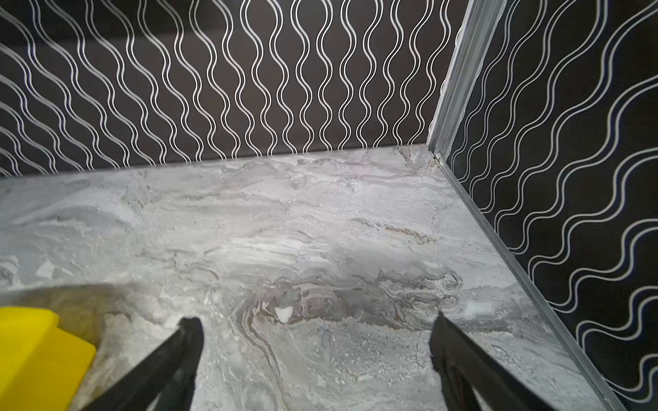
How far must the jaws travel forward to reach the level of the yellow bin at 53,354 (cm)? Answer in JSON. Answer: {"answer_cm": 6.7}
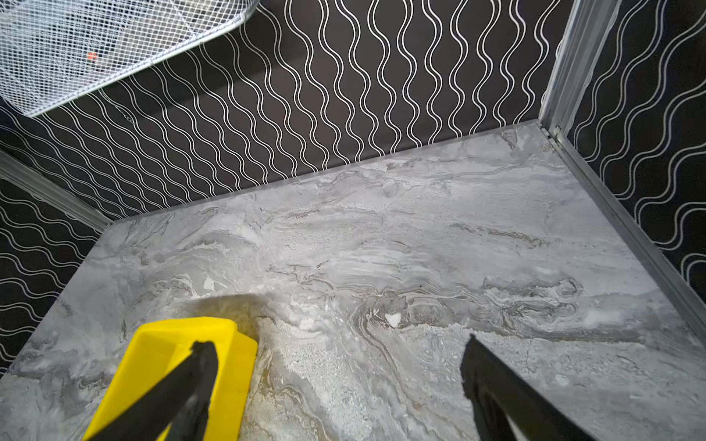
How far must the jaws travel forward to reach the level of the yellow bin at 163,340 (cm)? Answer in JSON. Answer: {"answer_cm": 20.7}
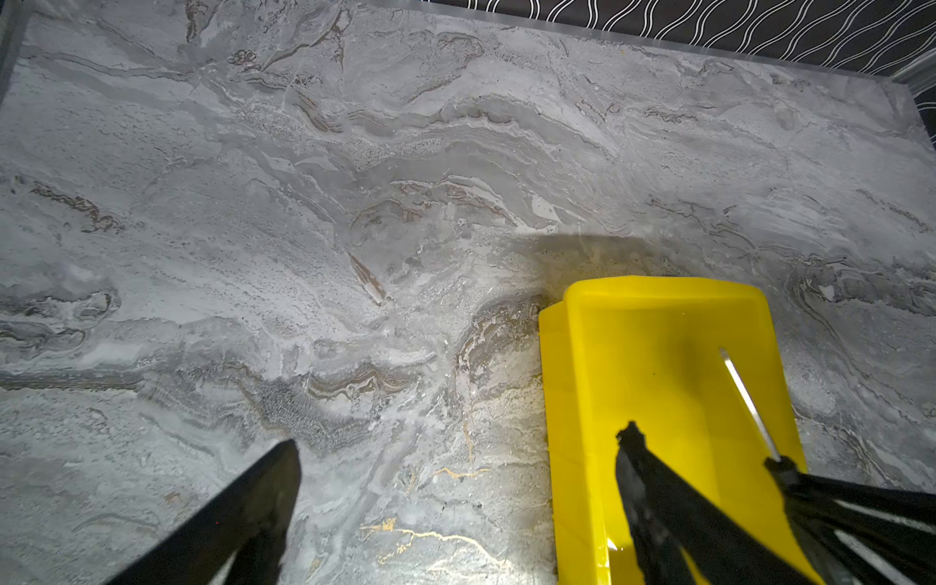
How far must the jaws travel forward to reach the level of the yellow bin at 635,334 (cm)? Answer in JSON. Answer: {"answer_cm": 20.1}
